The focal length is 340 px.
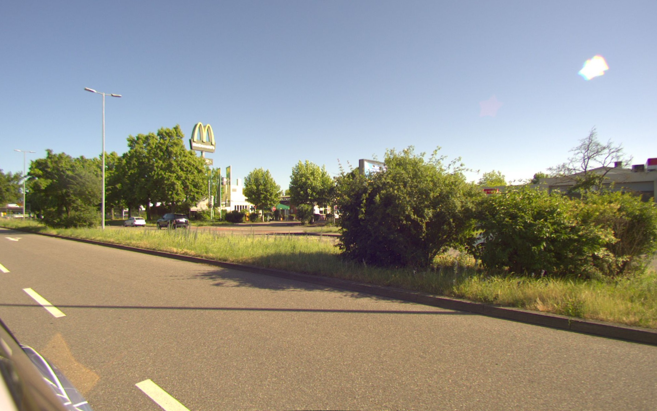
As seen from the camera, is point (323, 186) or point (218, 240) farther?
point (323, 186)

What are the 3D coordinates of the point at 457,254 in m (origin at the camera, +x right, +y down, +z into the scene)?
(3.22, 1.18, 8.23)

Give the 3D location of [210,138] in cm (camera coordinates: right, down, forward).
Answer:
(-2416, -1372, 7282)

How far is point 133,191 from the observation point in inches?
2235

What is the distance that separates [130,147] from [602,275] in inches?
2831

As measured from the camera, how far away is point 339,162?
24.8 feet

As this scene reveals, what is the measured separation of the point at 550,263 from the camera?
559 centimetres

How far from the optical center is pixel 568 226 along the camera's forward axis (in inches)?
213

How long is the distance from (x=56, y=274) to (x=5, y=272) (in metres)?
1.56

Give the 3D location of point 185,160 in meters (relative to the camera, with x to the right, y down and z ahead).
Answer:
(-23.03, -7.17, 57.15)

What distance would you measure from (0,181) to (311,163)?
206ft

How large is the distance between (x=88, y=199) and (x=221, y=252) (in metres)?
22.5

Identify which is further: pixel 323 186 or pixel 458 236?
pixel 323 186

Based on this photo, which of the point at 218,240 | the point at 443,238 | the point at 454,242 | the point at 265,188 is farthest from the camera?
the point at 265,188

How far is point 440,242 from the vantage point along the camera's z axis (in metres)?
7.12

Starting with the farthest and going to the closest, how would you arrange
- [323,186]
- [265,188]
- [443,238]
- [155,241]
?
[265,188] → [323,186] → [155,241] → [443,238]

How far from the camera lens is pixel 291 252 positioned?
31.2 feet

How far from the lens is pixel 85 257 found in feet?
37.9

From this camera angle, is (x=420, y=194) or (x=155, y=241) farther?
(x=155, y=241)

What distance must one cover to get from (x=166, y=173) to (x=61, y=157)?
2939 cm

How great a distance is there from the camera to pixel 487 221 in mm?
6984

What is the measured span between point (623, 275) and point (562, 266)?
0.90m

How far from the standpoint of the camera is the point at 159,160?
185ft
